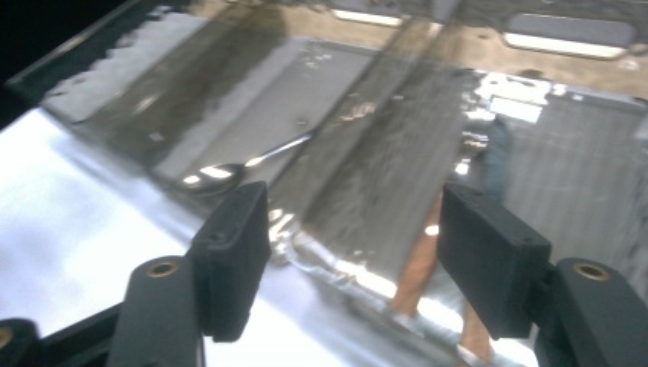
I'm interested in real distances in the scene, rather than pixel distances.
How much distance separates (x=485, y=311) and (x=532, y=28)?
273 millimetres

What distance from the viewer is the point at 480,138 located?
0.27 metres

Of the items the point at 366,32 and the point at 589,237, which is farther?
the point at 366,32

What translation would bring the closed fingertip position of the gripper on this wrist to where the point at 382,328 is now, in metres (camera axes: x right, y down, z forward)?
(0.027, 0.081, 0.088)

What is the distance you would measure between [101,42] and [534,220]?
47.2 centimetres

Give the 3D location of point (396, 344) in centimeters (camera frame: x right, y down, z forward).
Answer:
(4.4, 9.6, 19.7)

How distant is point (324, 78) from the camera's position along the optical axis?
35.9 cm

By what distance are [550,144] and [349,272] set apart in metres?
0.19

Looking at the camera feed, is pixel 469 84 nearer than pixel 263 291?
No

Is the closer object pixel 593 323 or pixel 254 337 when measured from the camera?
pixel 593 323

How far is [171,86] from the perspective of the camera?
0.32m

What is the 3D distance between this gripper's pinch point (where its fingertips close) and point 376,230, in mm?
135

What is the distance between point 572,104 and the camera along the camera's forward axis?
0.27 meters

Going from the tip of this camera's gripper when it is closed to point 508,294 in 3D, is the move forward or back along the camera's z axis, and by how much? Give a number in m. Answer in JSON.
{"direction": "back", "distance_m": 0.042}

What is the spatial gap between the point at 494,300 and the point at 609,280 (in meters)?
0.02

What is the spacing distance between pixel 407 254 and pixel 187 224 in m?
0.18

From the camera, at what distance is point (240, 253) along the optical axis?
7.2 cm

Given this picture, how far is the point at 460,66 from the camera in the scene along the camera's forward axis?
0.32m

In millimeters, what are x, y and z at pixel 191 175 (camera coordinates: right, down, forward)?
(-123, -8, 310)

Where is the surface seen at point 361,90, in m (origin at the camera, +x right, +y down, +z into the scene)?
(0.026, -0.064, 0.229)

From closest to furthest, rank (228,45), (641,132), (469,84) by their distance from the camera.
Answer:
(641,132), (469,84), (228,45)

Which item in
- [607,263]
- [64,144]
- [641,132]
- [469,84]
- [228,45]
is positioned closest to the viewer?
[607,263]

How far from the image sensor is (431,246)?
225 millimetres

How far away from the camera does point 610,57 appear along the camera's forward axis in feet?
0.82

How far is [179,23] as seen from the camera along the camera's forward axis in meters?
0.45

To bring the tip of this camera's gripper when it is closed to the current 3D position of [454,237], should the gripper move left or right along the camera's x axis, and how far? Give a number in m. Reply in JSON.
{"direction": "right", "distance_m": 0.027}

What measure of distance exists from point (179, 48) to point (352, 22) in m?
0.18
